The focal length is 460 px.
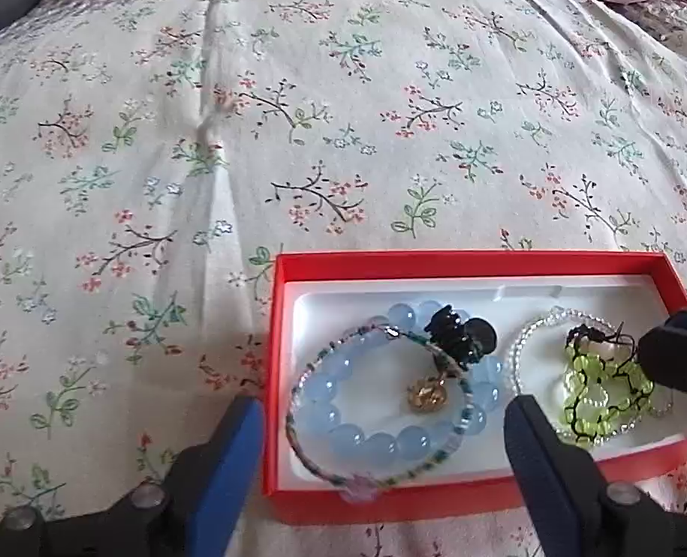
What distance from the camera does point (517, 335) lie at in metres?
0.176

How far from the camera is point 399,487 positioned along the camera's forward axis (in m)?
0.123

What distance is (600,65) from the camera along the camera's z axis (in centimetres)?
34.0

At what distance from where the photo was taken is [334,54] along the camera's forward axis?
316mm

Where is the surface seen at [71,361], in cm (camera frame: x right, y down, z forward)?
(-13.4, 3.9, 19.6)

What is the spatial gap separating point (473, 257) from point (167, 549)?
150 millimetres

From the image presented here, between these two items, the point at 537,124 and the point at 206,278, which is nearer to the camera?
the point at 206,278

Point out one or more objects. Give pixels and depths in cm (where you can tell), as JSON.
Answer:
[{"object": "clear bead bracelet", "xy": [522, 342]}, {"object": "pale blue bead bracelet", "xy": [340, 439]}, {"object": "red box", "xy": [462, 265], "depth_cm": 18.1}, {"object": "gold charm", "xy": [428, 394], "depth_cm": 15.8}, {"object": "black clip", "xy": [462, 334], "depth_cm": 15.3}, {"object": "green bead bracelet", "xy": [589, 402]}]

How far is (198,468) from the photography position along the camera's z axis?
84 mm

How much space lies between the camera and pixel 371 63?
0.317 metres

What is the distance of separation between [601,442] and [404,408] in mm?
77

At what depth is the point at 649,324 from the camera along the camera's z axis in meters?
0.173

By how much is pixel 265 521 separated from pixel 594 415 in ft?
0.443

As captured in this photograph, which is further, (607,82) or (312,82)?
(607,82)

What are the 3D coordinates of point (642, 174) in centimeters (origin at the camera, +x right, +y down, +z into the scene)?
(21.9, -7.9, 28.5)

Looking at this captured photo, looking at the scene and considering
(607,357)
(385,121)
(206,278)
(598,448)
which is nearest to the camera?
(598,448)

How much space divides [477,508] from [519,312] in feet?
0.267

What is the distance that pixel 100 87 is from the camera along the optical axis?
29.9 cm
